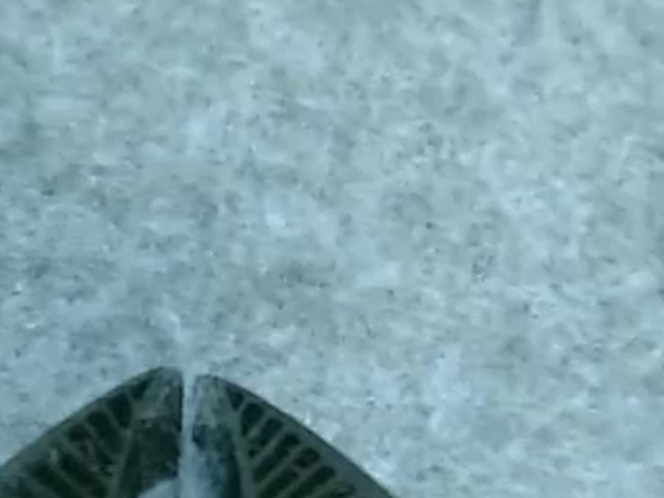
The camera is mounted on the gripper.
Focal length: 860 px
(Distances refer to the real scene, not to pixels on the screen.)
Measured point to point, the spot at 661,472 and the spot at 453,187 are two inches apart.
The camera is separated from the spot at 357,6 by six inches.
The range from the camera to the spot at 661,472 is five inches.
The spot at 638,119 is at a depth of six inches.
